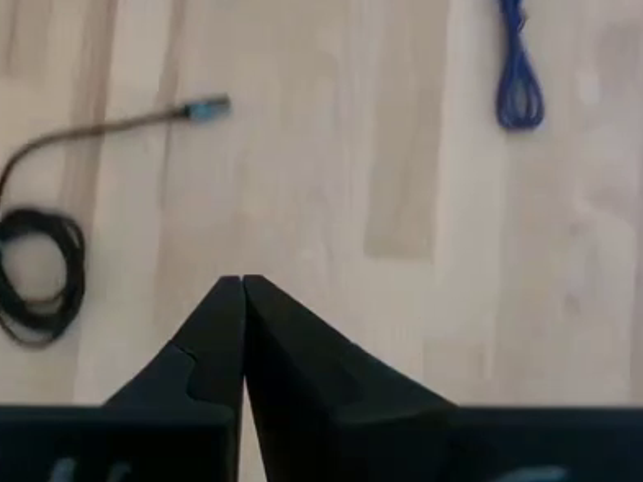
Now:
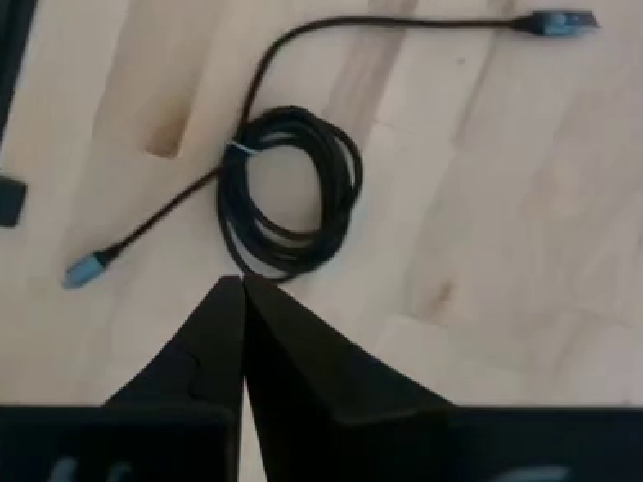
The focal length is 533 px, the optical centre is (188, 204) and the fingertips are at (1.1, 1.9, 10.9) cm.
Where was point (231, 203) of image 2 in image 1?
out of view
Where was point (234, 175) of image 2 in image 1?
out of view
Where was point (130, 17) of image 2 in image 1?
out of view
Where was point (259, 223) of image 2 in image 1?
[18, 296]
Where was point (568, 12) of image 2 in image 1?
[211, 99]
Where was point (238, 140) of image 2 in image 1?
out of view
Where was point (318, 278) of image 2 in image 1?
[78, 331]
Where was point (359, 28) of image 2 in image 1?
[68, 140]
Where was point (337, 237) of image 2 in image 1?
[77, 294]
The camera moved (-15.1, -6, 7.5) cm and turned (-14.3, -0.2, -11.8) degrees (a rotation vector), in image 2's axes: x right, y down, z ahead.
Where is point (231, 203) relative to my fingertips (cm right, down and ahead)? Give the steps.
Match in image 1: out of view, so can't triangulate
Depth ≈ 27.8 cm
Right of the camera = (x - centre x) * depth / focal length = (231 - 188) * 27.8 / 533 = 2.2 cm
Down from the camera = (y - centre y) * depth / focal length = (203 - 204) * 27.8 / 533 = -0.1 cm
Offset = (right, down, depth) - fingertips = (2.2, -0.1, 27.8) - (1.1, 1.9, 10.9) = (1.1, -2.0, 16.9) cm
Between the fingers? no
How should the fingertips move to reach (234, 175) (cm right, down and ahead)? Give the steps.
Match in image 1: out of view, so can't triangulate
Depth ≈ 27.6 cm
Right of the camera = (x - centre x) * depth / focal length = (234 - 188) * 27.6 / 533 = 2.4 cm
Down from the camera = (y - centre y) * depth / focal length = (175 - 204) * 27.6 / 533 = -1.5 cm
Offset = (right, down, depth) - fingertips = (2.4, -1.5, 27.6) - (1.1, 1.9, 10.9) = (1.3, -3.4, 16.7) cm
Between the fingers? no
